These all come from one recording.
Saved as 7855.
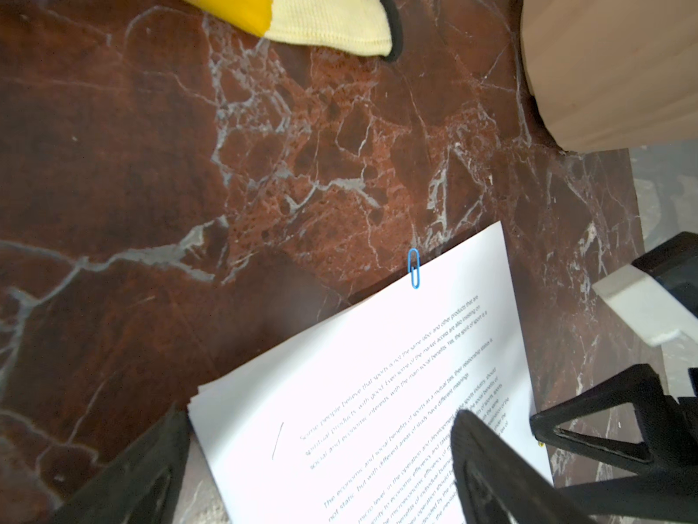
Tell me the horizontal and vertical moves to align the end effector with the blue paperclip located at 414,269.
54 millimeters to the right / 11 millimeters up
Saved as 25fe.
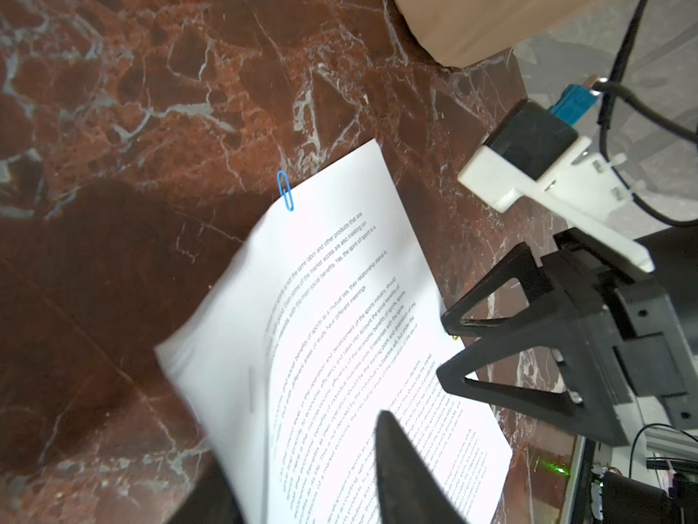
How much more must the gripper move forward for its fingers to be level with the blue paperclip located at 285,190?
101 millimeters
